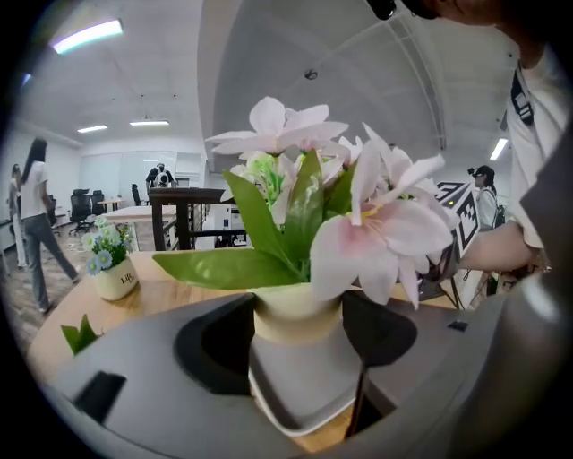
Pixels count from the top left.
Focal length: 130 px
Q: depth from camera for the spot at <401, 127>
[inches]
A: approx. 105.0 in
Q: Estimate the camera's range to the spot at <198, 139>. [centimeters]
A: approx. 335.3 cm
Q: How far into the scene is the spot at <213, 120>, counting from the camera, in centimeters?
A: approx. 163.4 cm
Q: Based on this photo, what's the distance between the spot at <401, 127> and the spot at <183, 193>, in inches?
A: approx. 193.4 in
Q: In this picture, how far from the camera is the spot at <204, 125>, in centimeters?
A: approx. 165.1 cm
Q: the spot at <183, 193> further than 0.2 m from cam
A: yes
